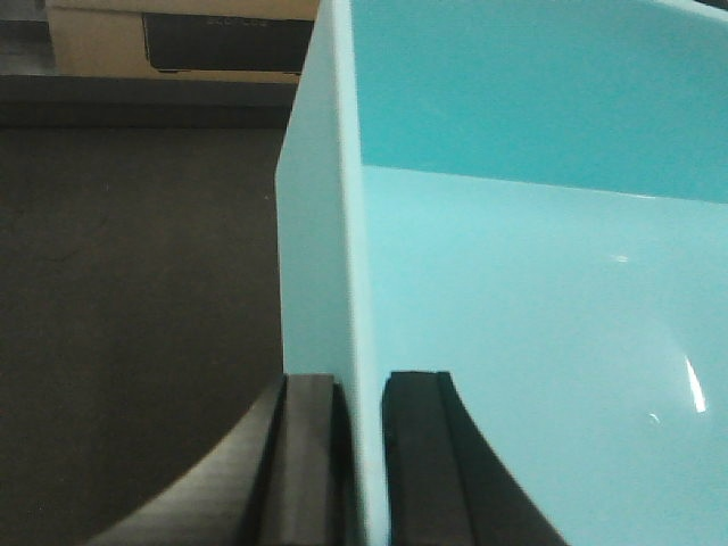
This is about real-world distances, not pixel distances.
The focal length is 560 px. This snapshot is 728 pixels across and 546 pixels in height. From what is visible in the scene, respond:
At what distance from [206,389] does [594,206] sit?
0.418 meters

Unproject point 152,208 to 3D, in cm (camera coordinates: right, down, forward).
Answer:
(-26.5, -5.4, 75.7)

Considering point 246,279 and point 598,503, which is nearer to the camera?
point 598,503

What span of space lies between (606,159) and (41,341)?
0.565 m

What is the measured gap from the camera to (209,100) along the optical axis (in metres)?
0.822

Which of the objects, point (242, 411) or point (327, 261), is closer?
point (327, 261)

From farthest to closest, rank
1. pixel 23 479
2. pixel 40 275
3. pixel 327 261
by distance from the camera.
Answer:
pixel 40 275, pixel 23 479, pixel 327 261

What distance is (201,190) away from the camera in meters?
0.780

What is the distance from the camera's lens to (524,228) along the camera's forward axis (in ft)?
0.823

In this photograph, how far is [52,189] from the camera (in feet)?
2.482

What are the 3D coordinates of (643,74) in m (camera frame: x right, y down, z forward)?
(0.109, -0.065, 0.212)

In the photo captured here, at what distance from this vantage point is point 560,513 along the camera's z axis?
8.13 inches

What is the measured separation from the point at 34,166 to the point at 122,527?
84.3cm

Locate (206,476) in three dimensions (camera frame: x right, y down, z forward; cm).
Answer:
(-2.0, 3.1, 7.8)

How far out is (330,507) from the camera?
3.13 inches

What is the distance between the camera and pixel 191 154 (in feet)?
2.669

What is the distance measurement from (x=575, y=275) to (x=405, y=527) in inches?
8.08

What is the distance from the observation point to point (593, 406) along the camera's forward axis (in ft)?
0.753

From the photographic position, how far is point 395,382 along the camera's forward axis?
0.101 metres

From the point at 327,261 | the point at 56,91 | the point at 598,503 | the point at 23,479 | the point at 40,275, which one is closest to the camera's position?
the point at 327,261

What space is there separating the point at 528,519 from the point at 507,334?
0.162 metres

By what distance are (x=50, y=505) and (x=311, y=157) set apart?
0.459 meters

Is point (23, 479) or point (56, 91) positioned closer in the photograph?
point (23, 479)
